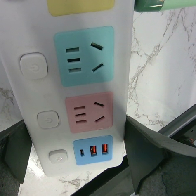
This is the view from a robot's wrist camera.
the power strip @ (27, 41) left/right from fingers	Left by 1.0 in.
